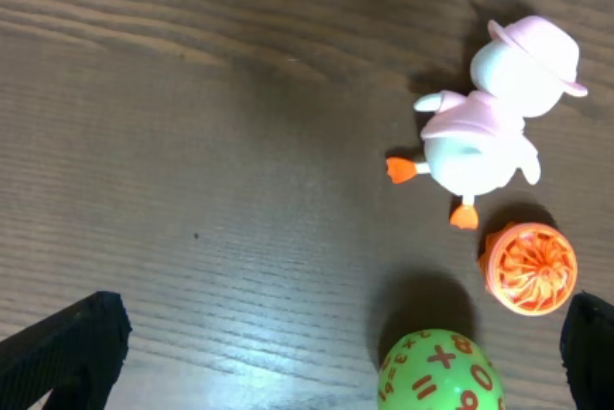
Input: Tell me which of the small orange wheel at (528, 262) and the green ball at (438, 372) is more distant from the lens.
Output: The small orange wheel is further away.
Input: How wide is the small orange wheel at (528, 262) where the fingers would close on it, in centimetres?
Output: It's about 5.3 centimetres across.
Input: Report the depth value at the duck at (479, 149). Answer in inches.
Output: Roughly 9.2 inches from the viewpoint.
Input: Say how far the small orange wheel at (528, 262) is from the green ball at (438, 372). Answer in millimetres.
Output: Approximately 83 millimetres.
